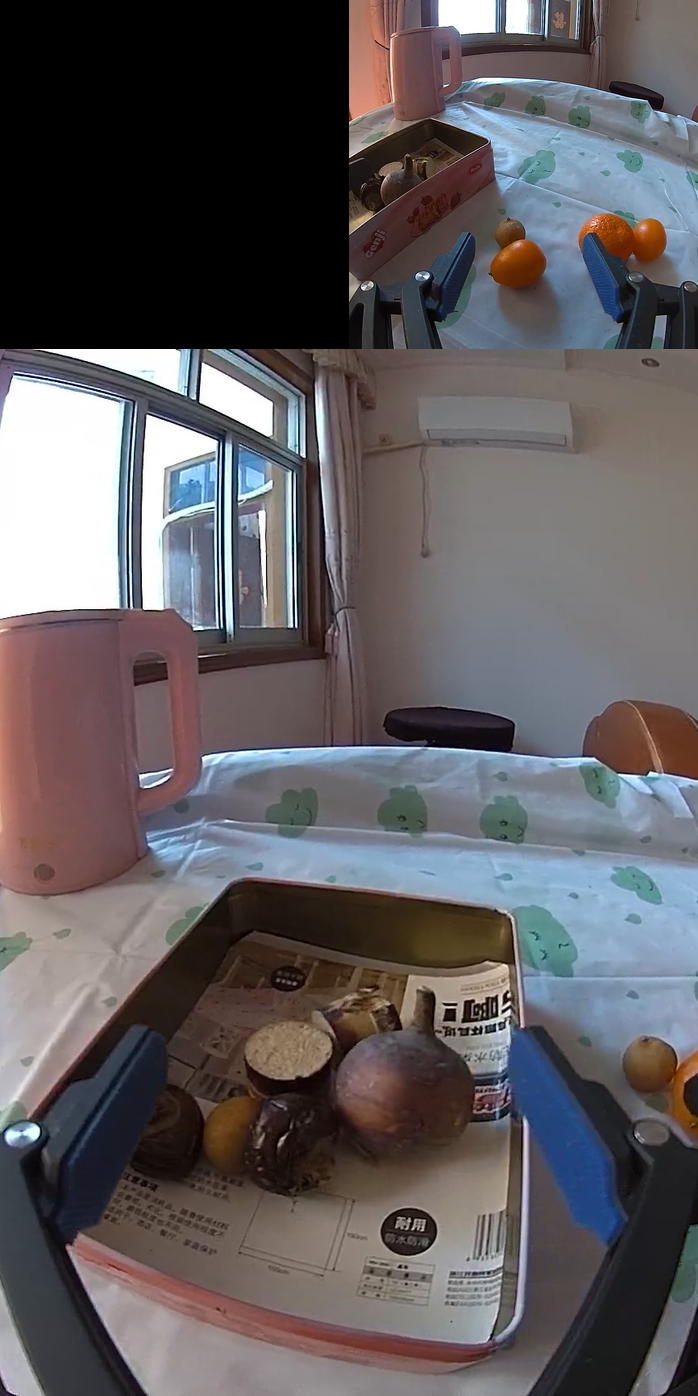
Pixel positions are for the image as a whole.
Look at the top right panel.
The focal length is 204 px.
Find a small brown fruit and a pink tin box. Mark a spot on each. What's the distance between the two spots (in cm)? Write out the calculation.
Small brown fruit: at (510, 232), depth: about 15.5 cm
Pink tin box: at (446, 200), depth: about 18.4 cm
Gap across the image: about 6.9 cm
Depth gap = 18.4 - 15.5 = 2.9 cm
Distance = sqrt(gap across the image^2 + depth gap^2) = sqrt(6.9^2 + 2.9^2) = 7.5 cm
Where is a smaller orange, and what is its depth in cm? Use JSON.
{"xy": [650, 239], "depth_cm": 13.7}
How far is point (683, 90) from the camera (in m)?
1.563
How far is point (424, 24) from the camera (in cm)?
75.4
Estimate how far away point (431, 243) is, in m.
0.165
